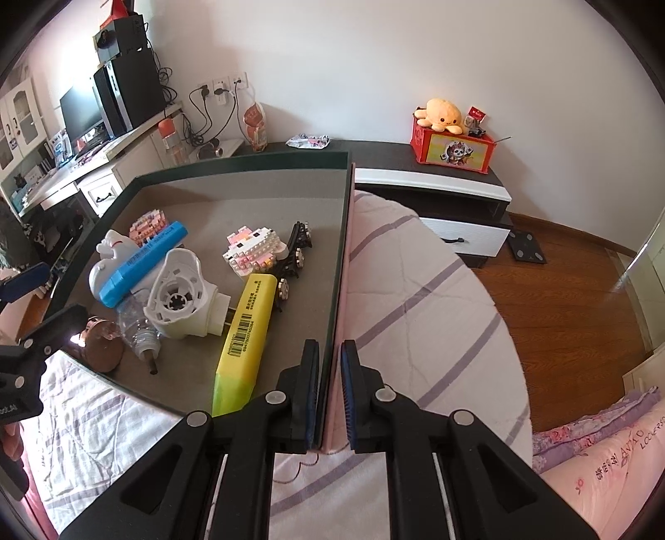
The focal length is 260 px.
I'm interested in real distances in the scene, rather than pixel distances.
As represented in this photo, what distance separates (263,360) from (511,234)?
1.565 m

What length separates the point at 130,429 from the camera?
5.20 inches

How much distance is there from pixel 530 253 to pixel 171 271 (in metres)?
1.598

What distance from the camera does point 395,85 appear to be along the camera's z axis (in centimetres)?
81.7

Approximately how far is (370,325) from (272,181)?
181 millimetres

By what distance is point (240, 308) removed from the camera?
0.164m

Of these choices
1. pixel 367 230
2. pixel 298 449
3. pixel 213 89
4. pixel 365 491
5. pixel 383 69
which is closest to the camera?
pixel 298 449

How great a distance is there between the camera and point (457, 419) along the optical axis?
6.1cm

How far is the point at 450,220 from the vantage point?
2.951 ft

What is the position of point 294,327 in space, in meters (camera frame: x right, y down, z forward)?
(-0.023, 0.030, 0.178)

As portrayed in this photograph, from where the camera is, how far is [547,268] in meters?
1.070

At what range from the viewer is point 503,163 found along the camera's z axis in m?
1.005

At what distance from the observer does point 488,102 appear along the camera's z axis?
2.531 feet

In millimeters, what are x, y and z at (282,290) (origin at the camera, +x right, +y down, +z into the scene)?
(-32, 5, 183)

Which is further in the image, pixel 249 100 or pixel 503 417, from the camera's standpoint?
pixel 249 100

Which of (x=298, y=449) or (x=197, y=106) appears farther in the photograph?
(x=197, y=106)

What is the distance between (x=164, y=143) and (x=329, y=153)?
1.014 m

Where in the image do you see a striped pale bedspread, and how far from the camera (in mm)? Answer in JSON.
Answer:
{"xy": [424, 299], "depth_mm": 187}
